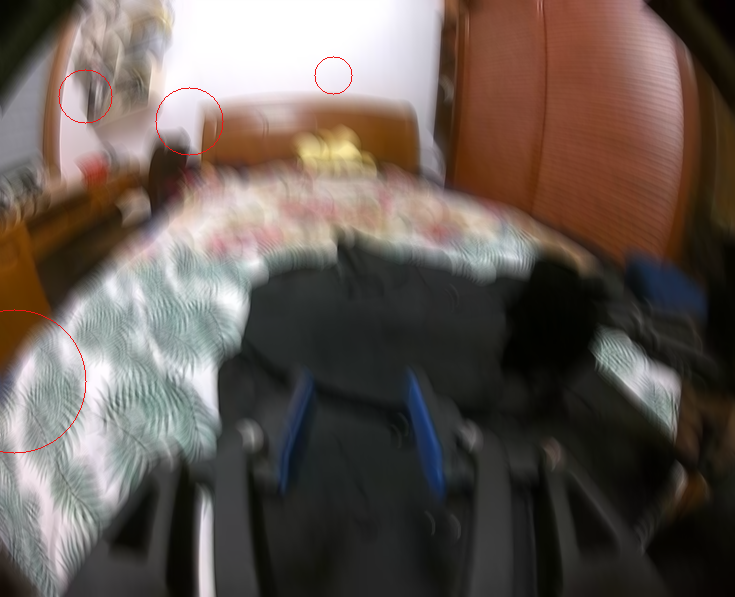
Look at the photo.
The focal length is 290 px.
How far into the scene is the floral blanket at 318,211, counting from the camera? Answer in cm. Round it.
98

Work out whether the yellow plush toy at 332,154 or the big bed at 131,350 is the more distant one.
yellow plush toy

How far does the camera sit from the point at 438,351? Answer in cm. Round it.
35

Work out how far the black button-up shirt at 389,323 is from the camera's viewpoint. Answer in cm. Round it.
40

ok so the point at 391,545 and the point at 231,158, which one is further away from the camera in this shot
point at 231,158

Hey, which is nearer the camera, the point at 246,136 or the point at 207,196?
point at 207,196

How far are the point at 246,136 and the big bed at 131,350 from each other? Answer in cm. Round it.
170

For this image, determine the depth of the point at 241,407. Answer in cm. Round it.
24

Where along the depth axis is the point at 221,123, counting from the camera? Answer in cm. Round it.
143

